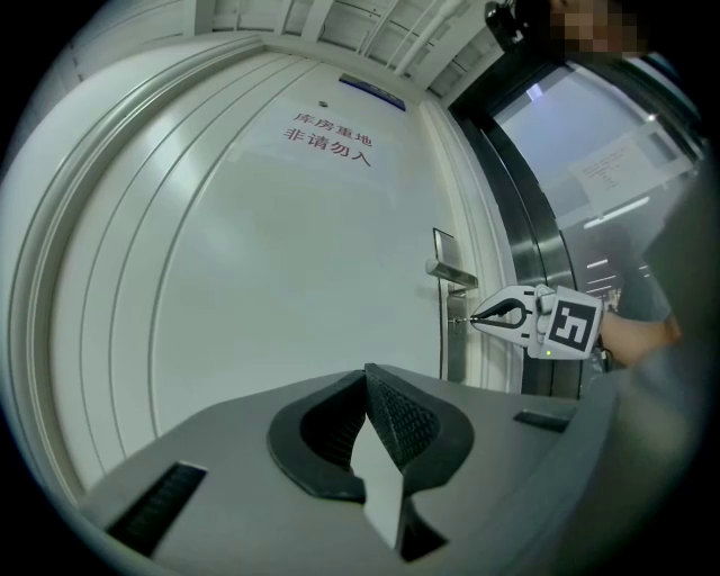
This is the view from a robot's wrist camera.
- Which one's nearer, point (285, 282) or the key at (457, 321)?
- point (285, 282)
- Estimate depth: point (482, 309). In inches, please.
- 10.0 in
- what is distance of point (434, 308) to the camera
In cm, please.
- 29.4 cm
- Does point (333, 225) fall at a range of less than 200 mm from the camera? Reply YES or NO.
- NO
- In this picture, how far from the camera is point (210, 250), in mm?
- 162 mm
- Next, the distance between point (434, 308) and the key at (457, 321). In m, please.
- 0.063 m
